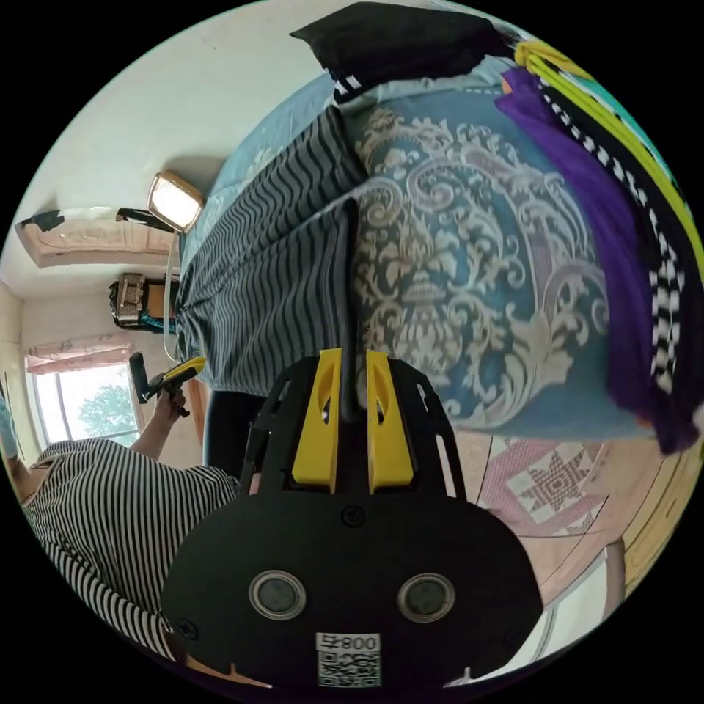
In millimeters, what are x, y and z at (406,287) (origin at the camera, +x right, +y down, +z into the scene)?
(50, -68, 187)

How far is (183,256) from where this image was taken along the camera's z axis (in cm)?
82.1

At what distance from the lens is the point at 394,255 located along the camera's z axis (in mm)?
192

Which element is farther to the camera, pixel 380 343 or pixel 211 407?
pixel 211 407

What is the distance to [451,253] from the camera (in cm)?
16.0

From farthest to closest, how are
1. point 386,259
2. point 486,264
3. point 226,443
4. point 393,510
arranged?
point 226,443 → point 386,259 → point 486,264 → point 393,510

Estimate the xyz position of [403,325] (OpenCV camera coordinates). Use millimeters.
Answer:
(46, -31, 191)

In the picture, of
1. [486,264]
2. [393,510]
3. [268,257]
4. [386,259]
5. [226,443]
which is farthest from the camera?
[226,443]

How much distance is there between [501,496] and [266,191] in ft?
3.628

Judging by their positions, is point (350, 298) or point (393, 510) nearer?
point (393, 510)

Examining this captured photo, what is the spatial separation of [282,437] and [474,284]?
0.176 meters

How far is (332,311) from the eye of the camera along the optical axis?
210 mm

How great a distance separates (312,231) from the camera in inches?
9.29

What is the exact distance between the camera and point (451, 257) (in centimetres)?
16.0

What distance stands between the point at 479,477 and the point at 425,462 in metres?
0.775

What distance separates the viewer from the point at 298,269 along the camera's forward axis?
255mm

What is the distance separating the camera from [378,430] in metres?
0.074

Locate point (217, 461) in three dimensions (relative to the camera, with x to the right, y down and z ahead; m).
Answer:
(-0.343, 0.258, 0.407)

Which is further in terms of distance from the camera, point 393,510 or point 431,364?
point 431,364

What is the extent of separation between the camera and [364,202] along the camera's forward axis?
0.678 ft

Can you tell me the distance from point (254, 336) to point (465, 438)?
2.273 feet

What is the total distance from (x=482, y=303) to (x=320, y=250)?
18.7 centimetres

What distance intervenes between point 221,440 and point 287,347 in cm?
36.2
